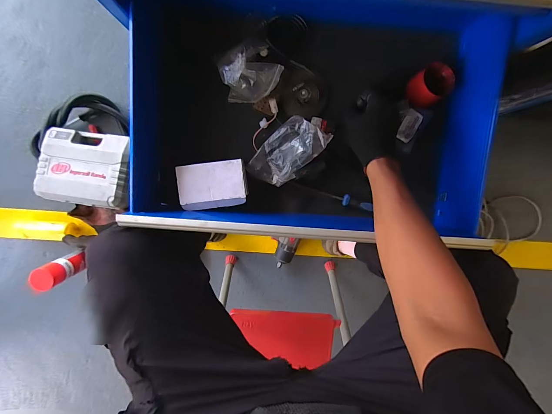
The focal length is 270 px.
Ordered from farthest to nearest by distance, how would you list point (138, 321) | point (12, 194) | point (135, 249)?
point (12, 194) > point (135, 249) > point (138, 321)

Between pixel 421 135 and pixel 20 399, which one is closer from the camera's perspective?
pixel 421 135

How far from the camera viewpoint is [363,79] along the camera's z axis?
1.911 feet

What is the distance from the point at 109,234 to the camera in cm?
42.8

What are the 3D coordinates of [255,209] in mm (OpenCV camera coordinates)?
(-42, 6, 566)

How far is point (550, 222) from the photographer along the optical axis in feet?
4.264

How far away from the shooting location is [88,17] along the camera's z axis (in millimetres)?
889

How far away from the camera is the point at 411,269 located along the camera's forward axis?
34.4 cm

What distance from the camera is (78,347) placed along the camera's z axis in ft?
3.381

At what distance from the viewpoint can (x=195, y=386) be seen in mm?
412

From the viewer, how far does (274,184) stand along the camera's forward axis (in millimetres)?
548

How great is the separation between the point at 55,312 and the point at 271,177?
104.8 centimetres

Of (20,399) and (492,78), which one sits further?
(20,399)

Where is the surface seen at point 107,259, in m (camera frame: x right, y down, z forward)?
(-0.256, 0.079, 0.415)

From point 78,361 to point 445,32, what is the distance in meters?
1.480

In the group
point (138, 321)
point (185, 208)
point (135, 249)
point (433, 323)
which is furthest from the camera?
point (185, 208)

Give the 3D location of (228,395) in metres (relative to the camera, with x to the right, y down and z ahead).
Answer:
(-0.074, 0.292, 0.424)

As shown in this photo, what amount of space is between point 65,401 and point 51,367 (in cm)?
13.8

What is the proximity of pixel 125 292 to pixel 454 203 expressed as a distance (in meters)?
0.588

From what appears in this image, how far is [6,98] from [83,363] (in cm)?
97.5

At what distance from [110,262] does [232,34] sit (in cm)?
47.0

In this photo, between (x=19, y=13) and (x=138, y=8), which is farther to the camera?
(x=19, y=13)

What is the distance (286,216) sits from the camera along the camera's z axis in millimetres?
565
